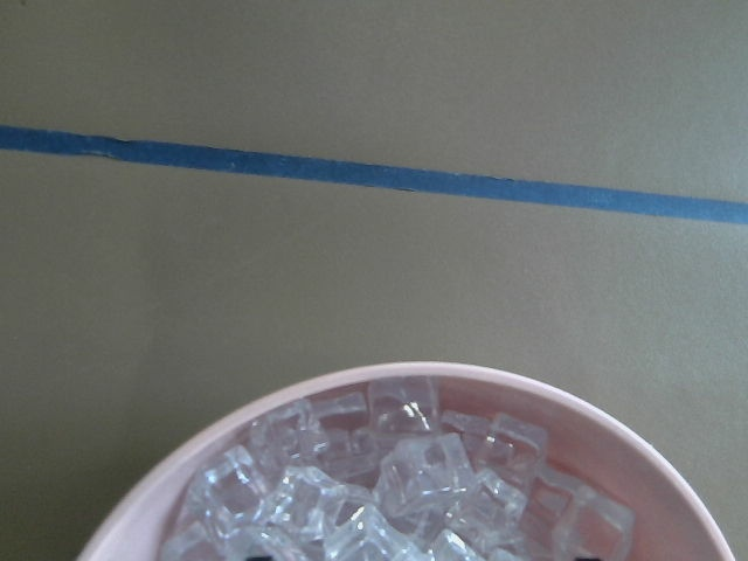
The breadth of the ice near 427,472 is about 3 centimeters.
